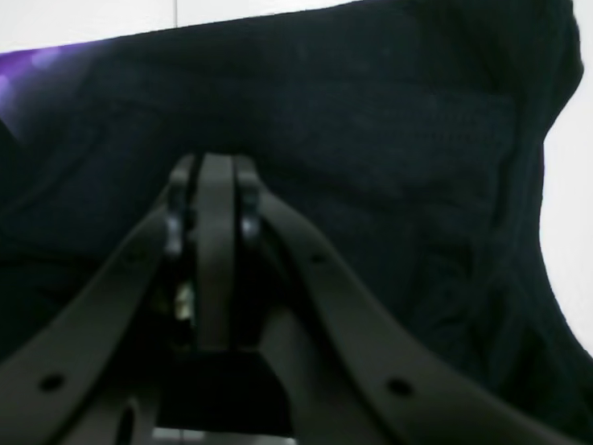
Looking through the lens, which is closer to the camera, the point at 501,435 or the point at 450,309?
the point at 501,435

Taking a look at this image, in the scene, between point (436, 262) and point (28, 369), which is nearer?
point (28, 369)

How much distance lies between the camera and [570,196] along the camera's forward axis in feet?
0.728

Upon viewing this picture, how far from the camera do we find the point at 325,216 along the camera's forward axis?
7.11 inches

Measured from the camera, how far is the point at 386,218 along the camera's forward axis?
7.18 inches

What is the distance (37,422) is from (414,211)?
0.518 ft

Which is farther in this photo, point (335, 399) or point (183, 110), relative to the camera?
point (183, 110)

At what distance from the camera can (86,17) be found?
19.0cm

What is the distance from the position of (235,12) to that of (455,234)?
0.435 ft

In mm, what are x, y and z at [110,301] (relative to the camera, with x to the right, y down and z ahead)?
(-31, 13, 70)

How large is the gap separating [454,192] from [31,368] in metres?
0.164

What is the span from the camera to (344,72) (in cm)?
17.9

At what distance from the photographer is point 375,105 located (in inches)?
7.05

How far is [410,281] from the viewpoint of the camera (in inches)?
7.17

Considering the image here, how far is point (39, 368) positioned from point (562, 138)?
9.11 inches

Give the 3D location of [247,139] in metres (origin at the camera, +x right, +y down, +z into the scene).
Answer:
(-0.020, -0.033, 0.176)

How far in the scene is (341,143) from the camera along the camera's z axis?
178 mm
